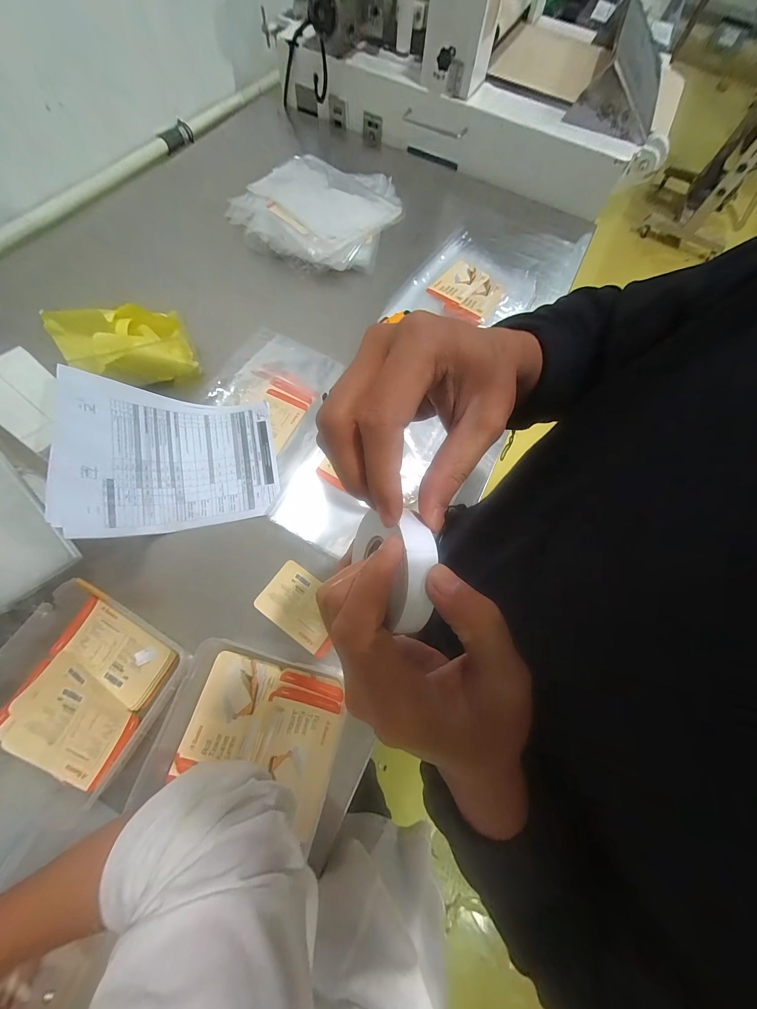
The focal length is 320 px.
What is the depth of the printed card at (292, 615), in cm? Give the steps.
Opposite edges: (263, 588), (331, 645)
True size: about 13.1 cm
Size in the image = sqrt((331 - 263)^2 + (645 - 588)^2) = 89 px
Distance from the camera = focal length * true size / size in the image = 320 * 13.1 / 89 = 47.1 cm
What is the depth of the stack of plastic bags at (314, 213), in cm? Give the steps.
Opposite edges: (229, 202), (378, 242)
True size: about 35.6 cm
Size in the image = sqrt((378 - 229)^2 + (242 - 202)^2) = 154 px
Distance from the camera = focal length * true size / size in the image = 320 * 35.6 / 154 = 74.0 cm
